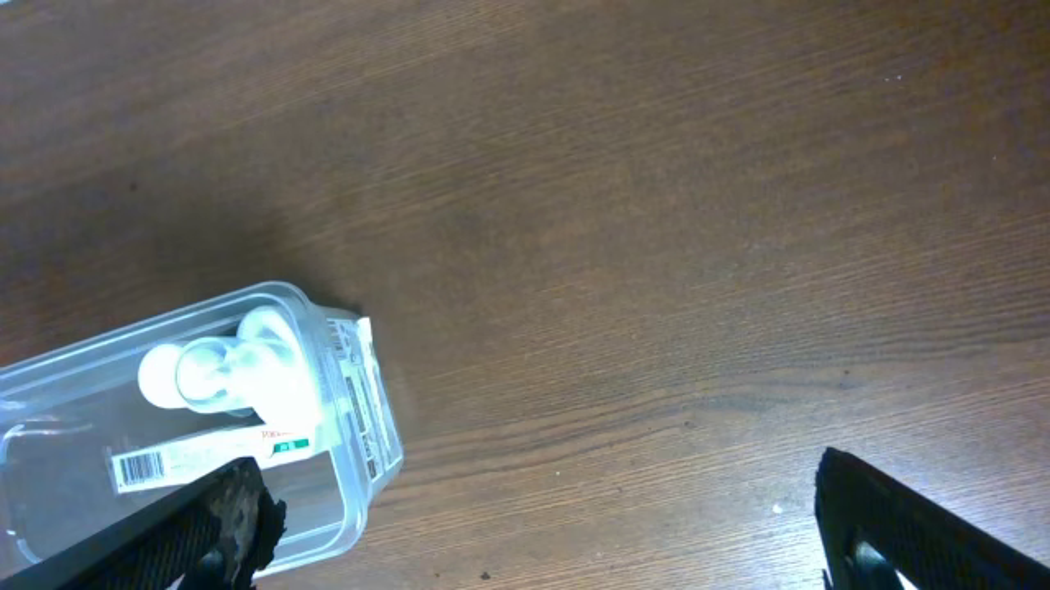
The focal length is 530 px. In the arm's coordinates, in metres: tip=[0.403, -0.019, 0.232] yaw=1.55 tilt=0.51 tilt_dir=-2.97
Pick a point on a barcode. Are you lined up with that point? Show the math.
Barcode: at (143, 466)
Spot straight below the gripper: (563, 376)
Error right in the picture ≈ -0.239 m
Error up in the picture ≈ -0.052 m
Picture right, in the arm's axes = (cos(yaw), sin(yaw)) = (cos(1.55), sin(1.55)) = (0.021, 1.000)
Picture up, in the arm's axes = (-sin(yaw), cos(yaw)) = (-1.000, 0.021)
Move = error right × picture right + error up × picture up = -0.239 × (0.021, 1.000) + (-0.052) × (-1.000, 0.021) = (0.047, -0.240) m
Goal = tip + move = (0.403, -0.019) + (0.047, -0.240) = (0.450, -0.259) m
Distance to move = √(0.047² + (-0.240)²) = 0.245 m
Lined up (within 0.02 m)? 0.245 ≥ 0.02, so no
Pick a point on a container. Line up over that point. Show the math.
Container: at (77, 417)
Spot straight below the gripper: (563, 376)
Error right in the picture ≈ -0.340 m
Error up in the picture ≈ -0.035 m
Picture right, in the arm's axes = (cos(yaw), sin(yaw)) = (cos(1.55), sin(1.55)) = (0.021, 1.000)
Picture up, in the arm's axes = (-sin(yaw), cos(yaw)) = (-1.000, 0.021)
Move = error right × picture right + error up × picture up = -0.340 × (0.021, 1.000) + (-0.035) × (-1.000, 0.021) = (0.028, -0.341) m
Goal = tip + move = (0.403, -0.019) + (0.028, -0.341) = (0.431, -0.360) m
Distance to move = √(0.028² + (-0.341)²) = 0.342 m
Lined up to begin with (within 0.02 m)? 0.342 ≥ 0.02, so no
